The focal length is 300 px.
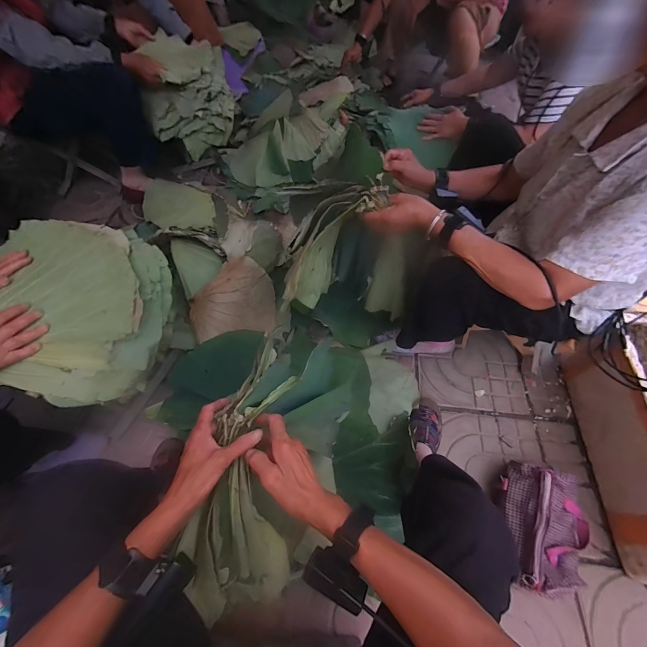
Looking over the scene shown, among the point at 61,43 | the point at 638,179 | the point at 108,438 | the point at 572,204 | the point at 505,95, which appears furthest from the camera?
the point at 505,95

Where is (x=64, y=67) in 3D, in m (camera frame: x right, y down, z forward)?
(-0.806, -0.798, 0.950)

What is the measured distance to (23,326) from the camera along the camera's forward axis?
57.1 centimetres

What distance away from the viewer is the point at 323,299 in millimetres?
955

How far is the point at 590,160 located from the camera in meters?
0.50

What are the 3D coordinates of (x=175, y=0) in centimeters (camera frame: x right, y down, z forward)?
(-64.3, -140.4, 132.6)

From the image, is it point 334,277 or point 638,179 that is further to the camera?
point 334,277

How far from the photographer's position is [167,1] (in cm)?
132.0

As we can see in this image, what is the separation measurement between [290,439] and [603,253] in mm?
516

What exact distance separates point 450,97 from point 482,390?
120.1 cm

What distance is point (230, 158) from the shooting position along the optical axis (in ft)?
4.68

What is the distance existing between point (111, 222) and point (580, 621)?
6.252ft

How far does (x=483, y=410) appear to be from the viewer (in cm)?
83.7

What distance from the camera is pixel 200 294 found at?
35.69 inches

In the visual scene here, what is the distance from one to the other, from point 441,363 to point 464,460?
0.883 ft

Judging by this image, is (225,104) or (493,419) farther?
(225,104)

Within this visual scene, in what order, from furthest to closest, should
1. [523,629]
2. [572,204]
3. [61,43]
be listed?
[61,43], [523,629], [572,204]

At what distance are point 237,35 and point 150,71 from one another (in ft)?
2.69

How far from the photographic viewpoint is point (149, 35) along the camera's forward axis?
46.45 inches

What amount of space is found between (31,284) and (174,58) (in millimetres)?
1225

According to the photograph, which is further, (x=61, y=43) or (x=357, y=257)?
(x=61, y=43)

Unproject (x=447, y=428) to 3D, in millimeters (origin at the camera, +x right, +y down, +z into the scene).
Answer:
(332, 280, 816)

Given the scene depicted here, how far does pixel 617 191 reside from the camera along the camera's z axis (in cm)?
45.4
